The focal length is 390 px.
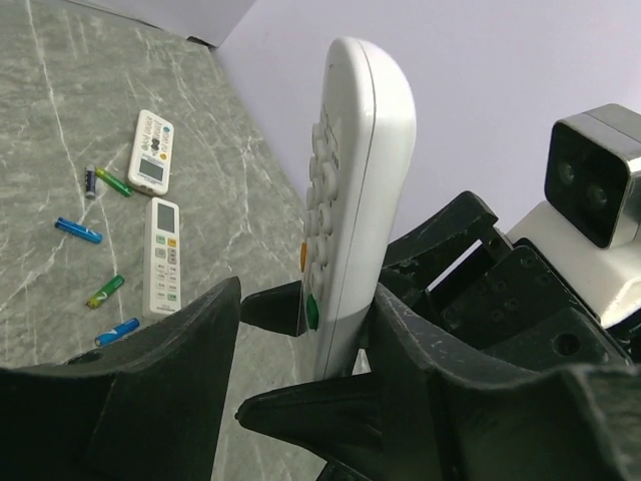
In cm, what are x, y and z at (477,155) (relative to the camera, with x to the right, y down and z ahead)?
(26.0, -14.3, 64.3)

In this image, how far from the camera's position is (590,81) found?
55.3 centimetres

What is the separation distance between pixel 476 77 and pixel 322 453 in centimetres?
62.9

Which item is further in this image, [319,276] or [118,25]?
[118,25]

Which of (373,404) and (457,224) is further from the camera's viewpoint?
(457,224)

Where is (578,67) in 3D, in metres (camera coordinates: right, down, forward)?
(0.371, -0.251, 0.555)

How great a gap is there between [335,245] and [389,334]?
2.8 cm

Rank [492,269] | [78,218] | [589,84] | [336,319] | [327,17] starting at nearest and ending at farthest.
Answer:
[336,319] → [492,269] → [78,218] → [589,84] → [327,17]

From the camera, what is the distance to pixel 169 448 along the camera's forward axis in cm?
8.6

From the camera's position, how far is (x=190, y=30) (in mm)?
744

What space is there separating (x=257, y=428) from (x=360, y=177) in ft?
0.325

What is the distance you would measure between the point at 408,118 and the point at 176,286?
39.6cm

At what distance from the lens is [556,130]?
0.158m

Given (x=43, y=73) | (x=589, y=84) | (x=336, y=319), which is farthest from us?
(x=589, y=84)

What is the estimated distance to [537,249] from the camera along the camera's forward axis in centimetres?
17.4

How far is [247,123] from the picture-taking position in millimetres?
749

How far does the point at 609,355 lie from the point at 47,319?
1.308 feet

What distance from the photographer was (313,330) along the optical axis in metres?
0.134

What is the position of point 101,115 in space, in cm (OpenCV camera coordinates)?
(-27.7, -16.2, 49.4)

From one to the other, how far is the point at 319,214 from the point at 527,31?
2.056 ft

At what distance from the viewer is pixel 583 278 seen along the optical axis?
154 mm

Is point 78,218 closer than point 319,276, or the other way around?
point 319,276

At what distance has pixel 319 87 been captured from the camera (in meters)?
0.736
